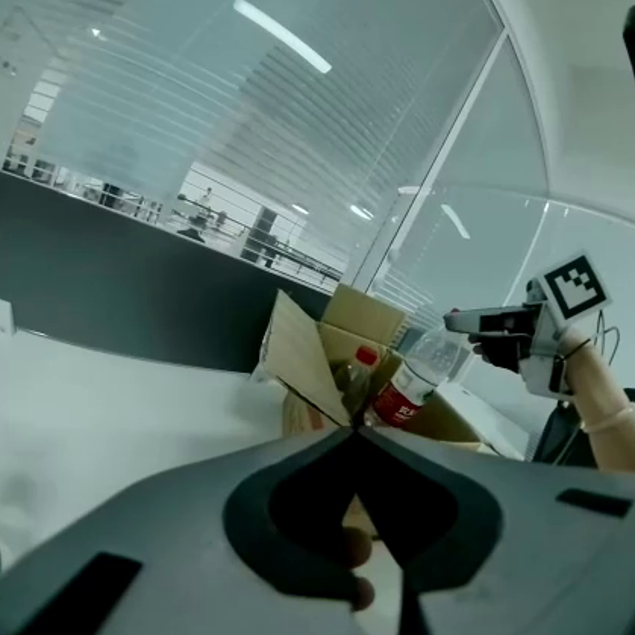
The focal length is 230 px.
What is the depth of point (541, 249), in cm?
136.4
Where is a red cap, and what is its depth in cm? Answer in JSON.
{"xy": [367, 355], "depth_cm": 34.7}
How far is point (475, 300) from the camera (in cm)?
114.3
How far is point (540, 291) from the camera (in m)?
0.22
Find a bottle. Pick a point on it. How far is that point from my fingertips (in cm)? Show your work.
Where the fingertips would meet: pixel (368, 417), depth ≈ 11.0 cm
Bottle: pixel (431, 359), depth ≈ 28.7 cm
Ahead = object depth - fingertip depth = 28.7 - 11.0 = 17.7 cm
Right of the fingertips ≈ 9.5 cm
Down from the fingertips ≈ 0.9 cm
Total distance = sqrt(ahead^2 + right^2 + down^2) = sqrt(17.7^2 + 9.5^2 + 0.9^2) = 20.1 cm
